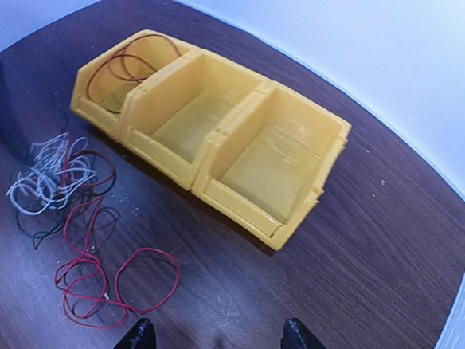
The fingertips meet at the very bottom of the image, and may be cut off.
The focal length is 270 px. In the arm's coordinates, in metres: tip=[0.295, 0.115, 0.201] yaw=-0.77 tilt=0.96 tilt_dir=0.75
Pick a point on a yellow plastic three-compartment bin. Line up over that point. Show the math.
Yellow plastic three-compartment bin: at (282, 131)
Where the gripper would land: (207, 336)
Offset right in the picture ~ 0.109 m
Offset up in the picture ~ 0.268 m
Picture right, in the arm's axes = (cos(yaw), sin(yaw)) = (cos(-0.77), sin(-0.77)) = (0.718, -0.696)
Picture up, in the arm's axes = (-sin(yaw), cos(yaw)) = (0.696, 0.718)
Move = offset right * picture right + offset up * picture up = 0.109 * (0.718, -0.696) + 0.268 * (0.696, 0.718) = (0.265, 0.117) m
New position = tip + move = (0.295, 0.115) + (0.265, 0.117) = (0.560, 0.232) m
Distance to move = sqrt(0.265**2 + 0.117**2) = 0.290 m
Lined up before moving (within 0.02 m)? 0.290 >= 0.02, so no
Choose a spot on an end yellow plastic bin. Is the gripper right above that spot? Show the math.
End yellow plastic bin: at (263, 171)
Where the gripper would land: (207, 336)
Offset right in the picture ~ 0.075 m
Offset up in the picture ~ 0.203 m
Picture right, in the arm's axes = (cos(yaw), sin(yaw)) = (cos(-0.77), sin(-0.77)) = (0.718, -0.696)
Picture up, in the arm's axes = (-sin(yaw), cos(yaw)) = (0.696, 0.718)
Move = offset right * picture right + offset up * picture up = 0.075 * (0.718, -0.696) + 0.203 * (0.696, 0.718) = (0.195, 0.094) m
New position = tip + move = (0.295, 0.115) + (0.195, 0.094) = (0.490, 0.209) m
Distance to move = sqrt(0.195**2 + 0.094**2) = 0.216 m
Lined up (within 0.02 m)? 0.216 >= 0.02, so no
